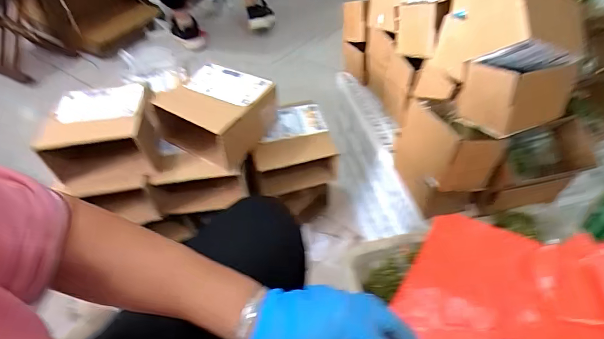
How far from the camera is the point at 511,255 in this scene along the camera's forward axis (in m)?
0.47

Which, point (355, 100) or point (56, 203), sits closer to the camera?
point (56, 203)

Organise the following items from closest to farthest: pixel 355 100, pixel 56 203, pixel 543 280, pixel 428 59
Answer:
pixel 56 203 → pixel 543 280 → pixel 428 59 → pixel 355 100

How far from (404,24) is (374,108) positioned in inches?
8.19

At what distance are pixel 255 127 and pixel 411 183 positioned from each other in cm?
29.2

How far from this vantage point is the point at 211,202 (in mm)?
671

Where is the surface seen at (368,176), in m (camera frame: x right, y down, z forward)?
(0.144, 0.016, 0.837)

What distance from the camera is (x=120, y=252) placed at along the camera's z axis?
32.4 centimetres

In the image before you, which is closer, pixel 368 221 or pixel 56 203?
pixel 56 203

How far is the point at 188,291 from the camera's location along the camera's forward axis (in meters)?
0.32

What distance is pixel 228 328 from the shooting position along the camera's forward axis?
0.32 meters

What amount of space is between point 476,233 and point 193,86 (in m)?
0.50

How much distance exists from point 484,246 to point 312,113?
395mm

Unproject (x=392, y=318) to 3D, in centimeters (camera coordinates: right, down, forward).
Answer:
(8.0, 13.1, 33.8)

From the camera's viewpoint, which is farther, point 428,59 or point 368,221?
point 368,221

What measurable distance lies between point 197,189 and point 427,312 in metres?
0.41

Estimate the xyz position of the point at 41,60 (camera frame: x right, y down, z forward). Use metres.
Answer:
(-1.125, -0.471, 1.667)

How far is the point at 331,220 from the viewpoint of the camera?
1.00m

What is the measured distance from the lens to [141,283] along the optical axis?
1.066 feet

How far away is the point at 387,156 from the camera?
2.442ft

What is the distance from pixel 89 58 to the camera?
1.69 metres

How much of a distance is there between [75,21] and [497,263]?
1.78m

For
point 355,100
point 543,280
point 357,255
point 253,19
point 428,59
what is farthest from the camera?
point 253,19
